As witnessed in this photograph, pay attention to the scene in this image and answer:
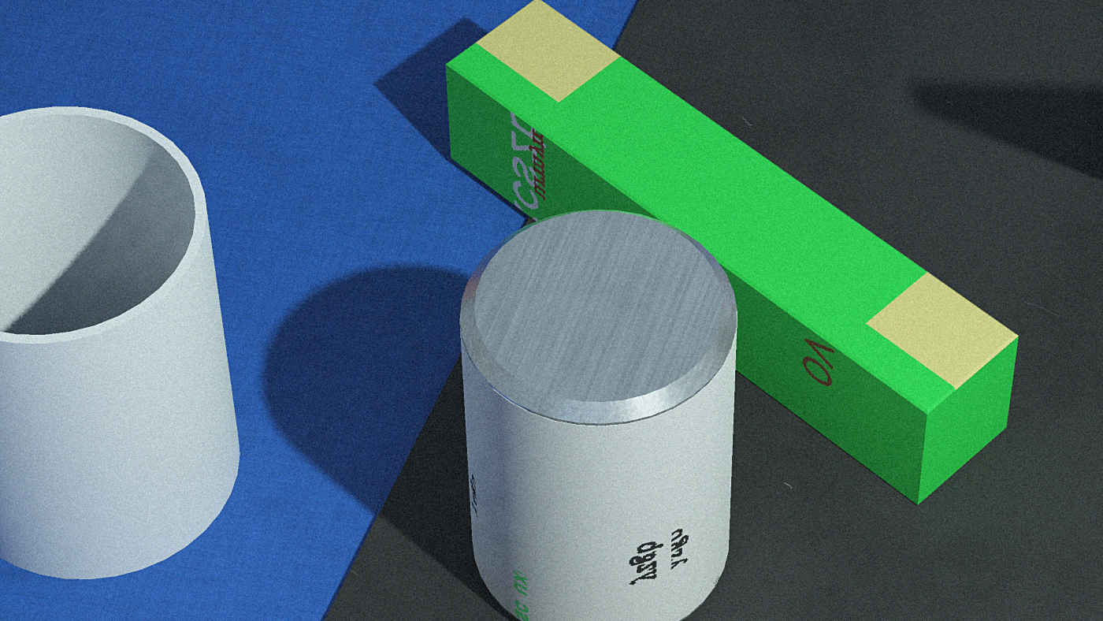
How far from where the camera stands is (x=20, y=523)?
1015 mm

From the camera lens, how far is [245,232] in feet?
3.657

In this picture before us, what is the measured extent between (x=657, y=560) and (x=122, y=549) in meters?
0.158

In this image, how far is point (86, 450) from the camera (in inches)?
38.79

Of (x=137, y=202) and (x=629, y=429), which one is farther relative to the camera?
(x=137, y=202)

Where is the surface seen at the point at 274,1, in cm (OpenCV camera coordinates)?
(-9.2, -10.2, 117.9)

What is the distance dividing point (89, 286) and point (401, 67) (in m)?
0.152

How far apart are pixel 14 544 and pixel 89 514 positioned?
3.1 centimetres

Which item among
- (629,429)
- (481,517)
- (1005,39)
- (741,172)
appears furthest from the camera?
(1005,39)

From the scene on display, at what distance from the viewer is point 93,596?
1.028 meters

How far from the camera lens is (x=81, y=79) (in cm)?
115.8

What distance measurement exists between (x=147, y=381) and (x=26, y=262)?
0.288 feet

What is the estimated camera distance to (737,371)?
1073 millimetres

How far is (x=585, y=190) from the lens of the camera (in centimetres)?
107.6

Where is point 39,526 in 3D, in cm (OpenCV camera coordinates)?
(-14.6, 6.1, 101.3)

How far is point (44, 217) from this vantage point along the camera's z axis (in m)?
1.032
